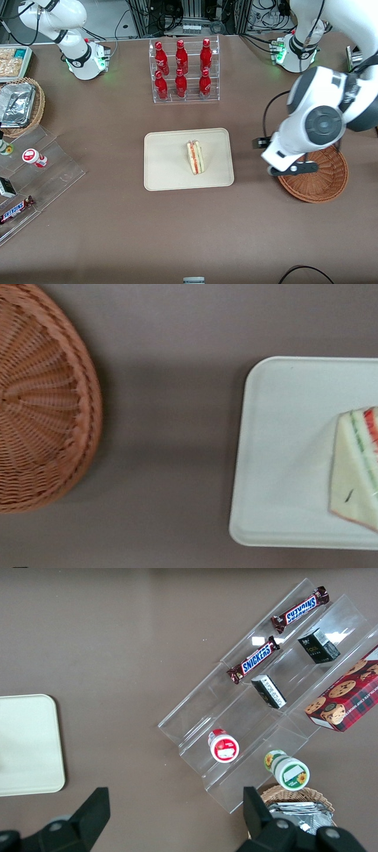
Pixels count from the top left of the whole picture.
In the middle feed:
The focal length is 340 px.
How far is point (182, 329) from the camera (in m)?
0.39
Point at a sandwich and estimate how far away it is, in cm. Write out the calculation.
Pixel: (370, 471)
Edges: (351, 411), (377, 533)
Size in pixels = √((377 − 351)² + (533 − 411)²) = 125 px
Actual size ≈ 14.5 cm
Depth = focal length × actual size ÷ size in pixels = 340 × 14.5 ÷ 125 = 39.4 cm
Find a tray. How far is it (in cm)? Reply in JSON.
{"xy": [287, 442], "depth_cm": 43.5}
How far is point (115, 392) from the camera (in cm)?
41.9
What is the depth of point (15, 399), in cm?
41.4
